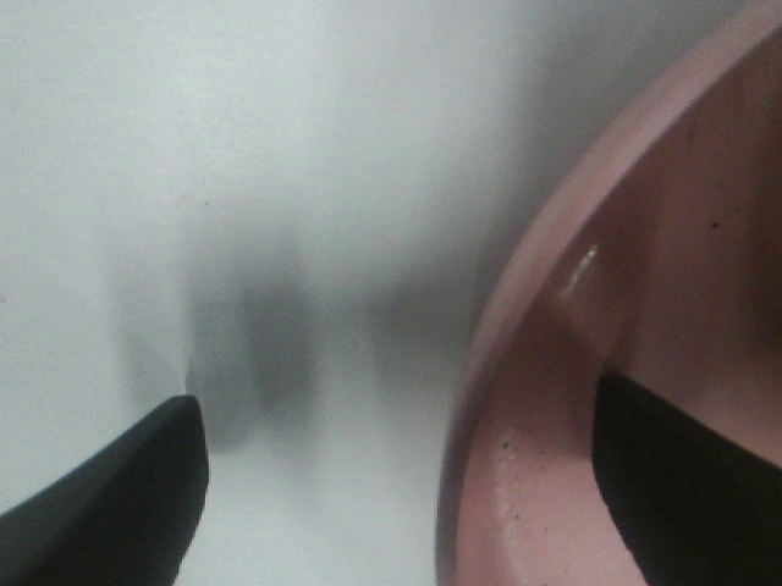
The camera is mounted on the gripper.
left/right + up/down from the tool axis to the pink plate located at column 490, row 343 Right by 0.7 in; up by 0.8 in
